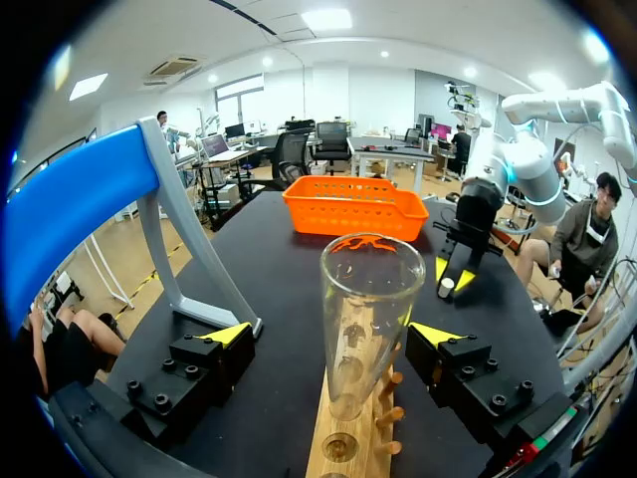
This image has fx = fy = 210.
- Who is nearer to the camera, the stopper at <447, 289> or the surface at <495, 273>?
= stopper at <447, 289>
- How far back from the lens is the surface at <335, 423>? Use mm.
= 149
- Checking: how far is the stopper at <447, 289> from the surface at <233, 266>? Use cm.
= 36.8
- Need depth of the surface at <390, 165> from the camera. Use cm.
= 298.8
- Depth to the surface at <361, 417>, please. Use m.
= 0.153
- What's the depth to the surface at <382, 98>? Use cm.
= 388.9
